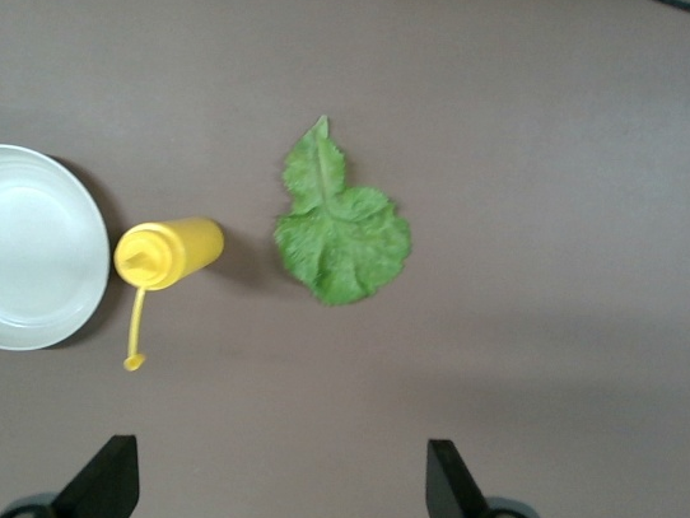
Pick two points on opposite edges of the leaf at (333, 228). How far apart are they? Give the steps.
Physical span ≈ 14.2 cm
Edges: (286, 168), (380, 286)
Span in the image = sqrt((380 - 286)^2 + (286 - 168)^2) = 151 px
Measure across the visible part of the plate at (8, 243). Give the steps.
Physical span ≈ 19.8 cm
Edges: (8, 145), (8, 349)
Span in the image = 349 - 145 = 204 px
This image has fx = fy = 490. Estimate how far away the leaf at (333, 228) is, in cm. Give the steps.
Depth = focal length * physical span / span in the image = 490 * 14.2 / 151 = 46.1 cm
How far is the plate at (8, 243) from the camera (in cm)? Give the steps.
Depth = focal length * physical span / span in the image = 490 * 19.8 / 204 = 47.6 cm
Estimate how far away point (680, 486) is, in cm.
48.4
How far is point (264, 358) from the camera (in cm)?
49.4
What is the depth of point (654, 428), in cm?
47.7
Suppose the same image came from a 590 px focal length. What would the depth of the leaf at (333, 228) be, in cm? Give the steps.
Depth = focal length * physical span / span in the image = 590 * 14.2 / 151 = 55.5 cm
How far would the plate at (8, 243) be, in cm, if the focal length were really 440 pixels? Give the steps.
Depth = focal length * physical span / span in the image = 440 * 19.8 / 204 = 42.7 cm
